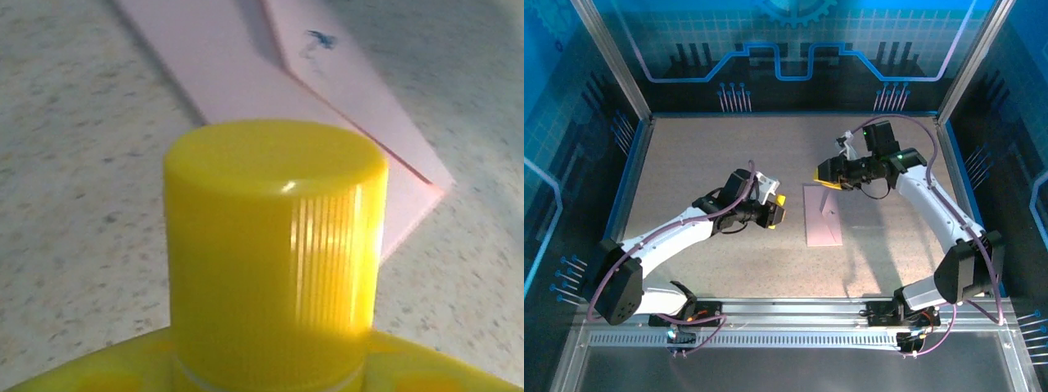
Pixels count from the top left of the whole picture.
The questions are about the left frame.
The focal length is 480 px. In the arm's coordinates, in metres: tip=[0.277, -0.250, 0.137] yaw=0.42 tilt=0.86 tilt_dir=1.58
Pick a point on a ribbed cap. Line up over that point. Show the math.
Ribbed cap: pixel (271, 247)
Where the gripper would land: (143, 332)
Gap right in the picture ≈ -0.022 m, ignoring height (the point only appears right of the landing spot because of the viewpoint)
Gap up in the picture ≈ 0.012 m
Picture right, in the arm's axes = (cos(yaw), sin(yaw)) = (cos(0.42), sin(0.42)) = (0.913, 0.408)
Picture up, in the arm's axes = (-sin(yaw), cos(yaw)) = (-0.408, 0.913)
Move = gap right × picture right + gap up × picture up = -0.022 × (0.913, 0.408) + 0.012 × (-0.408, 0.913) = (-0.025, 0.002) m
Goal = tip + move = (0.277, -0.250) + (-0.025, 0.002) = (0.252, -0.248) m
Length of the move = √((-0.025)² + 0.002²) = 0.025 m
Already lined up (within 0.02 m)? 0.025 ≥ 0.02, so no
